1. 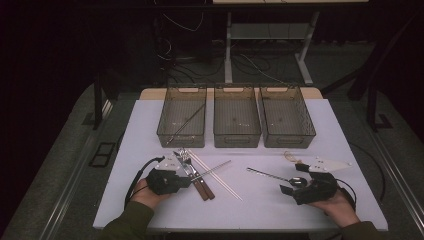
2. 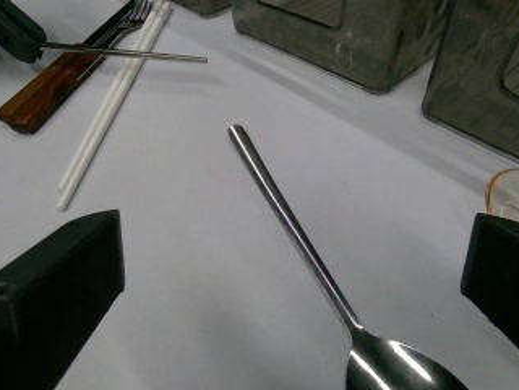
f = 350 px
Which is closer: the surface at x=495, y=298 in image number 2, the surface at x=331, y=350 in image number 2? the surface at x=495, y=298 in image number 2
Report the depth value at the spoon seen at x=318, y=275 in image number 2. 146mm
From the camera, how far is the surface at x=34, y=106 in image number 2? 237mm
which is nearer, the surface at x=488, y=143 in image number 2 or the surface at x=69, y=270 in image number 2 the surface at x=69, y=270 in image number 2
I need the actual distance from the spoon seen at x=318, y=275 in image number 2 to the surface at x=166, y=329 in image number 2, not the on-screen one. 65mm
